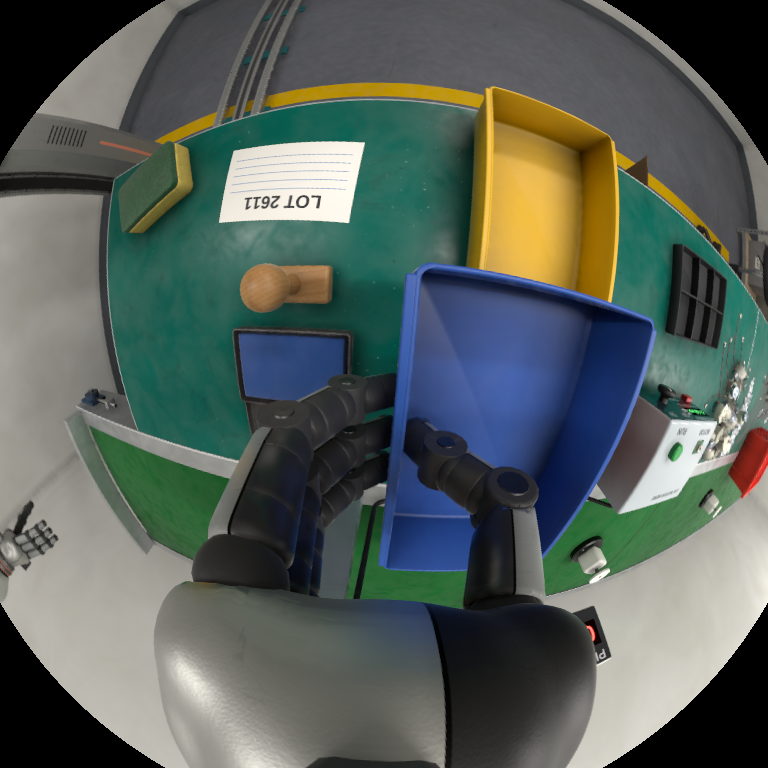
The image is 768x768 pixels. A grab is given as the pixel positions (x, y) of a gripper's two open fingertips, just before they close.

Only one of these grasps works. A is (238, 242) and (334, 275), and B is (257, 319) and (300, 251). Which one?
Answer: B

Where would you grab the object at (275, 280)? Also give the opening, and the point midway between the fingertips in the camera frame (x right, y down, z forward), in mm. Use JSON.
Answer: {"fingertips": [[273, 249], [281, 322]], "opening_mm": 51, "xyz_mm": [-72, -66, 161]}

